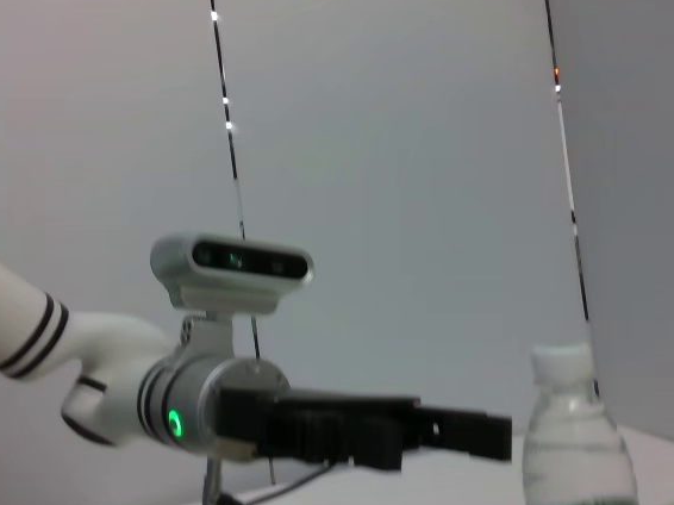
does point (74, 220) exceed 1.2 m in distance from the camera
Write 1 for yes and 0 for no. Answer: 0
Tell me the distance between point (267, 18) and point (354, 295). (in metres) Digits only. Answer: 0.335
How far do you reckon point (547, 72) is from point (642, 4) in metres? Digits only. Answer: 0.169
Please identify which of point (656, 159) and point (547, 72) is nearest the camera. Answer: point (656, 159)
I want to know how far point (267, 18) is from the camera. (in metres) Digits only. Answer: 0.829
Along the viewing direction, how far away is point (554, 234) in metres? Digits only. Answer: 0.896
